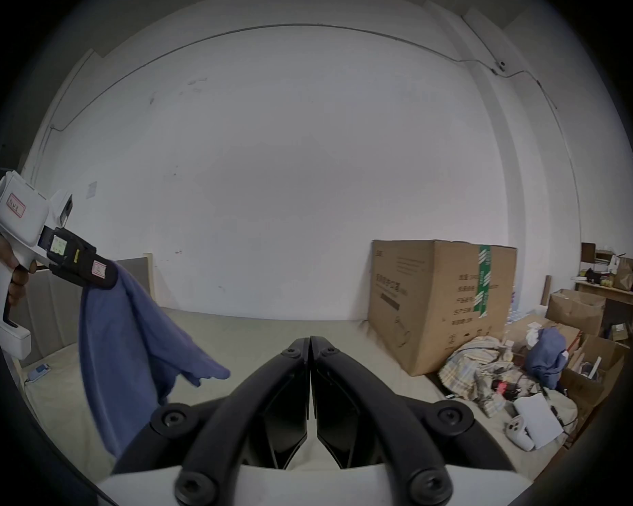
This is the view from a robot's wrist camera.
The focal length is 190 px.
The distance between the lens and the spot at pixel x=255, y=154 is 108.5 cm.
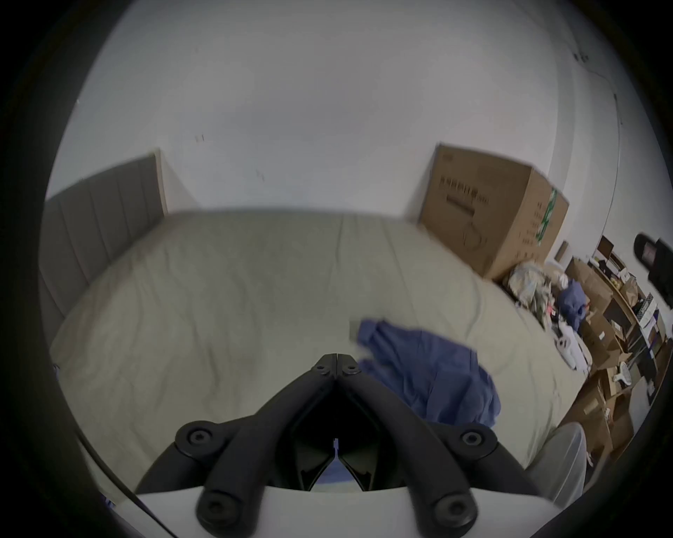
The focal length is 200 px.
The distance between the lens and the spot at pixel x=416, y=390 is 27.5 cm.
